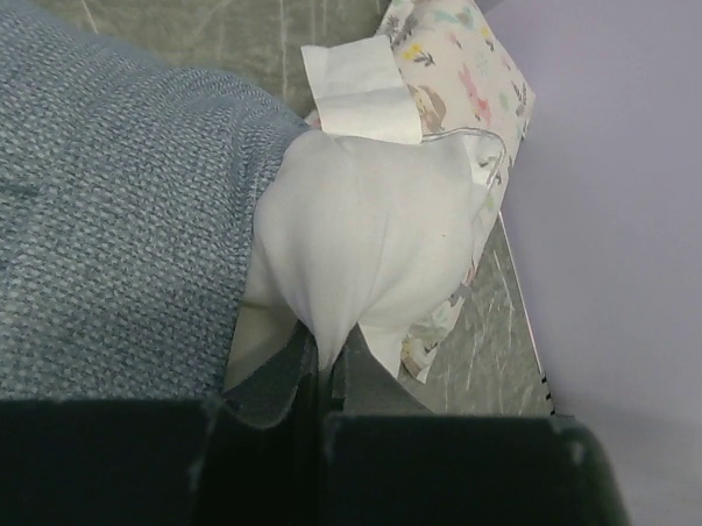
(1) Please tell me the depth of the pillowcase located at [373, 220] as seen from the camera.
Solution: Its depth is about 0.142 meters.
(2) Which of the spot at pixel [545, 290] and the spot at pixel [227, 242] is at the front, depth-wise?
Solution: The spot at pixel [227, 242], by the look of it.
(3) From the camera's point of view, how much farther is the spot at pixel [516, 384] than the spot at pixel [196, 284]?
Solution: Roughly 0.551 meters farther from the camera.
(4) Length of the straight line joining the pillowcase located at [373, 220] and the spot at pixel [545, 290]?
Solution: I get 0.719 meters.
